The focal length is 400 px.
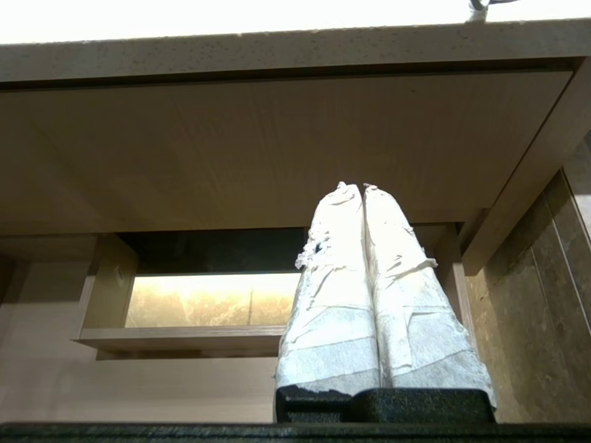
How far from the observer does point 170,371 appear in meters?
0.75

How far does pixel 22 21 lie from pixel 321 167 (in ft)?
1.05

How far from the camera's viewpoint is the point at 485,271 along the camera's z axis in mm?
787

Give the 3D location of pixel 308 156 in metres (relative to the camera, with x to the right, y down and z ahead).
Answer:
(0.016, -0.080, 0.491)

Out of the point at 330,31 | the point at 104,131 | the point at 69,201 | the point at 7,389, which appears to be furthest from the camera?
the point at 7,389

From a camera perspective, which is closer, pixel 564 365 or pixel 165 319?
pixel 564 365

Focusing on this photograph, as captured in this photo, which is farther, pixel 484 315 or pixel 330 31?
pixel 484 315

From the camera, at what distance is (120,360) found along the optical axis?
76.6 centimetres

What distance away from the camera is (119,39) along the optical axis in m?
0.34

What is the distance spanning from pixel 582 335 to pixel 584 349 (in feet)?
0.06

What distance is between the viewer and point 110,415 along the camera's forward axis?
71.1cm

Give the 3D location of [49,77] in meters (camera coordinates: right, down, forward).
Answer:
(-0.218, -0.128, 0.372)

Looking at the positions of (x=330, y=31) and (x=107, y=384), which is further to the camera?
(x=107, y=384)

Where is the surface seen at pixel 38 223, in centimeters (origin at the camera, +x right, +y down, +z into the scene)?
(-40.8, 0.2, 66.8)

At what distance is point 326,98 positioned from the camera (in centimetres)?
40.5

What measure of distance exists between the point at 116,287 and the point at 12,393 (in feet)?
0.84

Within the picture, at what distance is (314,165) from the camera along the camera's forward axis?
510mm

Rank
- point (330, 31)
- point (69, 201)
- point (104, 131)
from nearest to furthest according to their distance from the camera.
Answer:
point (330, 31), point (104, 131), point (69, 201)

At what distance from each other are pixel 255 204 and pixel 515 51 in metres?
0.39

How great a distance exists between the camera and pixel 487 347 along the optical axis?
0.79m

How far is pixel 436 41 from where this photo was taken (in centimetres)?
32.4

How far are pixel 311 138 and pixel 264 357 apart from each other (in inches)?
17.70

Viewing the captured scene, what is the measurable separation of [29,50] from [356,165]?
1.127ft
